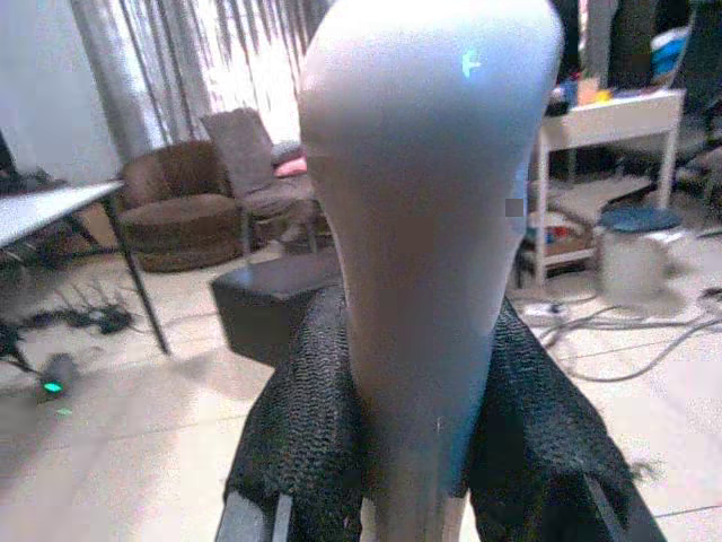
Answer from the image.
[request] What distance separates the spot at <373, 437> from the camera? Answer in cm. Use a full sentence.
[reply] From the viewpoint of this photo, the spot at <373, 437> is 6.5 cm away.
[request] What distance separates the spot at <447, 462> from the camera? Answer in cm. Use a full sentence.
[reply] From the viewpoint of this photo, the spot at <447, 462> is 6.8 cm away.
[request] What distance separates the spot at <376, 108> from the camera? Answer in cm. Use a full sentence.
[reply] From the viewpoint of this photo, the spot at <376, 108> is 6.1 cm away.
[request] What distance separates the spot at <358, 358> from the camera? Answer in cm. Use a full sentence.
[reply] From the viewpoint of this photo, the spot at <358, 358> is 6.1 cm away.
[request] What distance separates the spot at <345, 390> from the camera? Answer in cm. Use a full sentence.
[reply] From the viewpoint of this photo, the spot at <345, 390> is 6.3 cm away.
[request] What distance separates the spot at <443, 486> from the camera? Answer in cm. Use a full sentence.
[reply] From the viewpoint of this photo, the spot at <443, 486> is 7.1 cm away.
